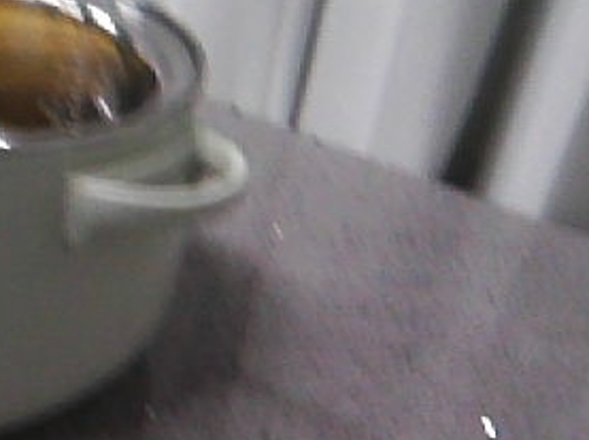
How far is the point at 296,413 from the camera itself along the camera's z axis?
449 millimetres

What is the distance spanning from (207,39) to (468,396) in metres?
0.367

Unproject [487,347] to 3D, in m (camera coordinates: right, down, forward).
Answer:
(0.099, 0.065, 0.535)

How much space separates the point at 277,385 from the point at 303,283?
9.7 cm

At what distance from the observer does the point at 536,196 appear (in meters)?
0.700

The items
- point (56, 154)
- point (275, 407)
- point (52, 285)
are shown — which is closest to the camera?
point (56, 154)

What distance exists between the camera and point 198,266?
1.781 ft

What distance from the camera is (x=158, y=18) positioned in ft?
1.500

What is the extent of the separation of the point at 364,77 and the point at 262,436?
0.344 metres

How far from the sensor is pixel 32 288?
33.8cm

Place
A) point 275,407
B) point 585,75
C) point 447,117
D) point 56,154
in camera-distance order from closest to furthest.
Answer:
point 56,154
point 275,407
point 585,75
point 447,117

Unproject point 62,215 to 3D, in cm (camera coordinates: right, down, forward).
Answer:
(-7.4, -0.1, 32.8)

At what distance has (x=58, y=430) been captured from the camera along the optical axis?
403 mm

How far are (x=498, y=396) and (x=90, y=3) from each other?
0.265 metres

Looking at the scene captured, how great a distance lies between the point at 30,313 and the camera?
34.4 cm

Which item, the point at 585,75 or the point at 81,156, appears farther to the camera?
the point at 585,75

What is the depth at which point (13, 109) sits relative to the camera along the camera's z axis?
505 mm

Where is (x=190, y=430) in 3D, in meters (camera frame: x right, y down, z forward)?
(-0.043, 0.086, 0.422)

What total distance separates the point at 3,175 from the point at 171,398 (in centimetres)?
16.0

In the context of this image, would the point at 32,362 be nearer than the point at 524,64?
Yes

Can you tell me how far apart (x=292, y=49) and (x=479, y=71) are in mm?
129

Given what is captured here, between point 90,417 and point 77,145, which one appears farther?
point 90,417

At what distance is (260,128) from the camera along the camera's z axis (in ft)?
2.390
